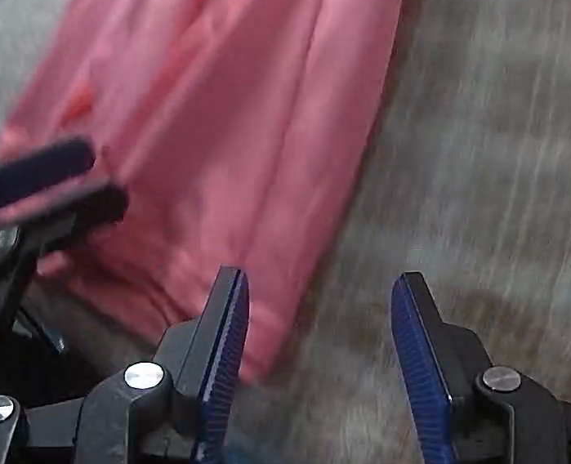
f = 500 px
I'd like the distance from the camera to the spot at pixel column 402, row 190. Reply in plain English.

From the viewpoint of this photo, the spot at pixel column 402, row 190 is 151 mm away.

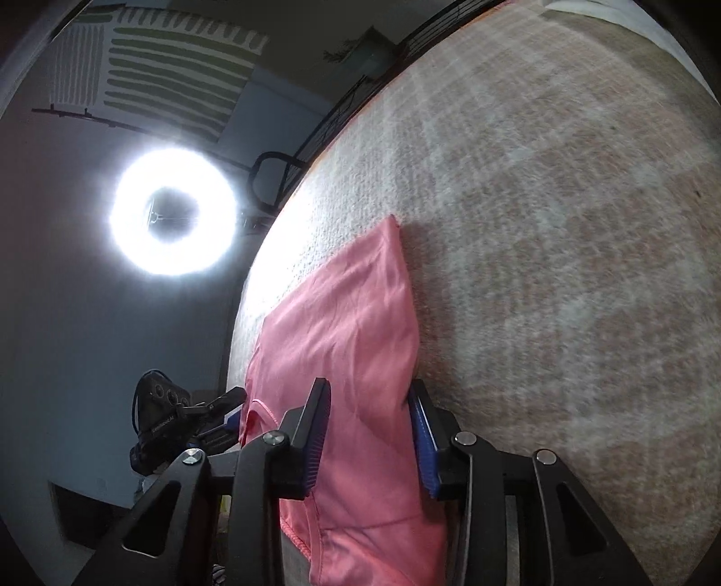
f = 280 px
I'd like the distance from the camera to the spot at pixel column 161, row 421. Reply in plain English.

From the viewpoint of this photo, the spot at pixel column 161, row 421 is 235 mm away.

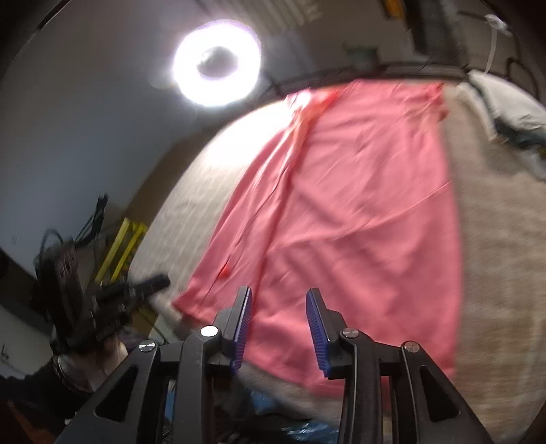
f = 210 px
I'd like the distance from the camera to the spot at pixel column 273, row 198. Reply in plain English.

From the viewpoint of this photo, the spot at pixel column 273, row 198 is 292 mm away.

